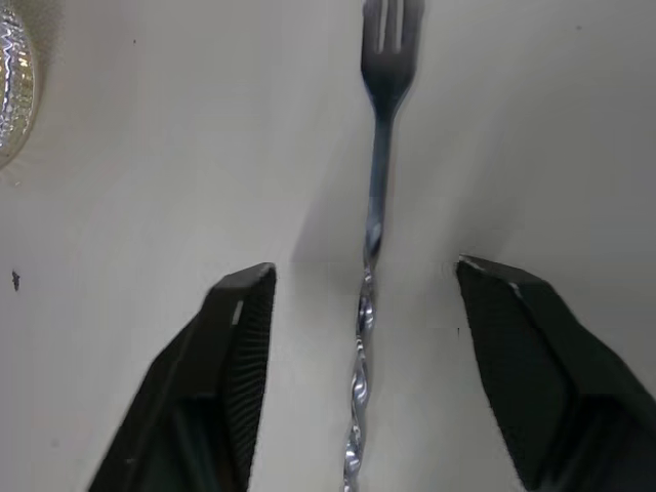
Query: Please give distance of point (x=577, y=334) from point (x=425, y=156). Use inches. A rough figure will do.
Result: approx 2 in
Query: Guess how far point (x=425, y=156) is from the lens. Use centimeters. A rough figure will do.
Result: About 10 cm from the camera.
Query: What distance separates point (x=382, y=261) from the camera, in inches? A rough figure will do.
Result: Around 4 in.
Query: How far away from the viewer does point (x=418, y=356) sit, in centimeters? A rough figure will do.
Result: It's about 11 cm away.
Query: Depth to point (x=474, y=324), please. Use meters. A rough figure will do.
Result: About 0.10 m.
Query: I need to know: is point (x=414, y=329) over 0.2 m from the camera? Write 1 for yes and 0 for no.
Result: 0
